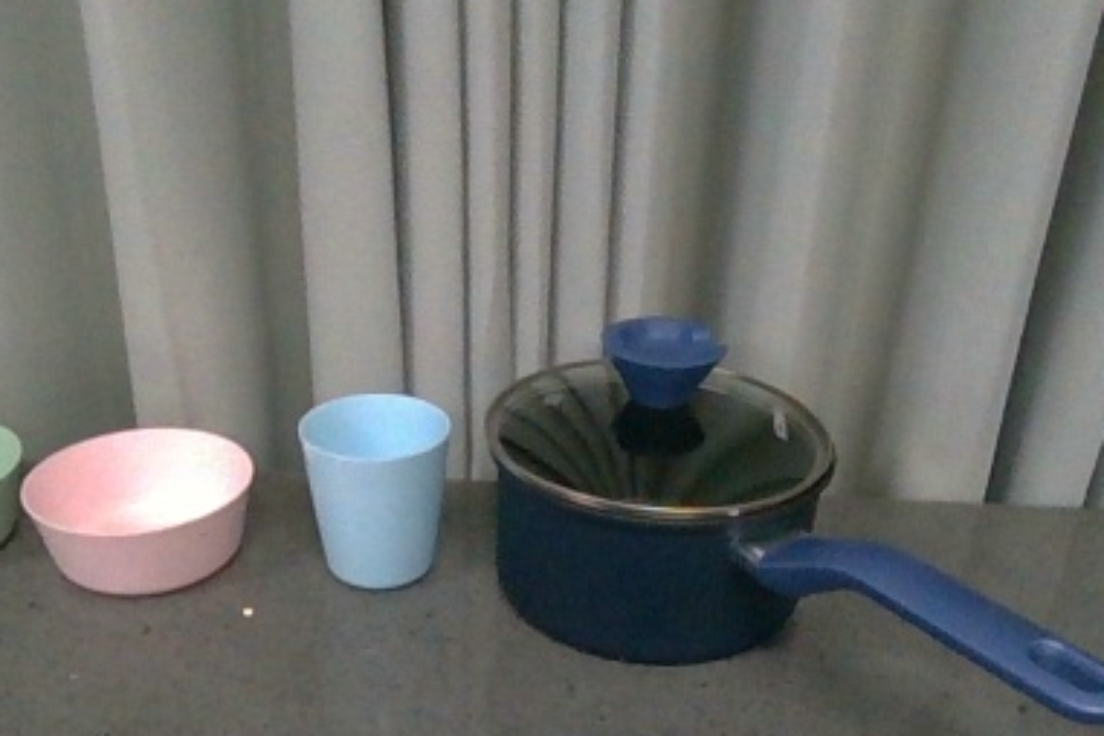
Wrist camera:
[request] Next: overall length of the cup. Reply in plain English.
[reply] 0.108 m, roughly.
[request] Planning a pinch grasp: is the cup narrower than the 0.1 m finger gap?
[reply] Yes
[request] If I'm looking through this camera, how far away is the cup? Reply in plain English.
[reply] Maybe 0.578 m.
